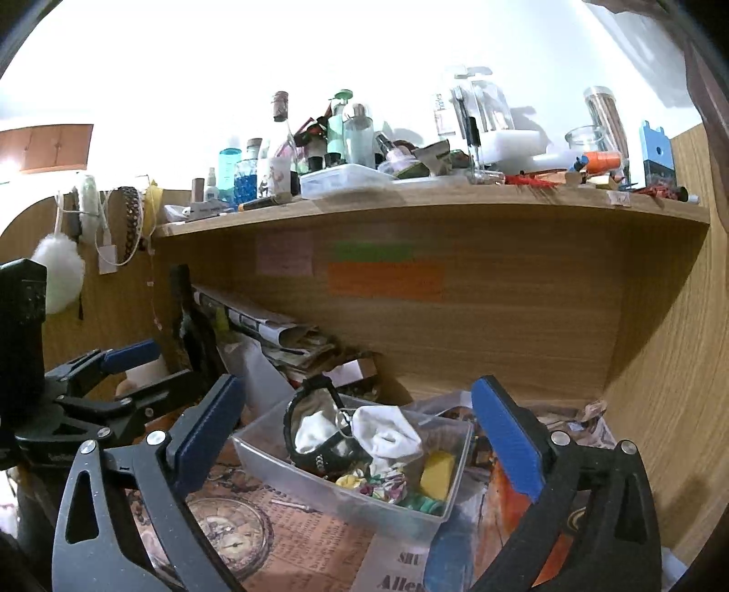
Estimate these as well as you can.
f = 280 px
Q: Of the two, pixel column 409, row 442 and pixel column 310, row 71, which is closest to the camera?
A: Pixel column 409, row 442.
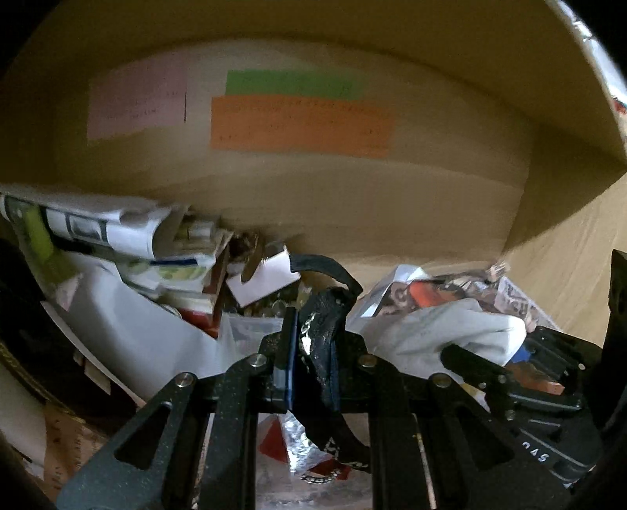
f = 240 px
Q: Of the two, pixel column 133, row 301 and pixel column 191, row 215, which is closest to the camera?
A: Pixel column 133, row 301.
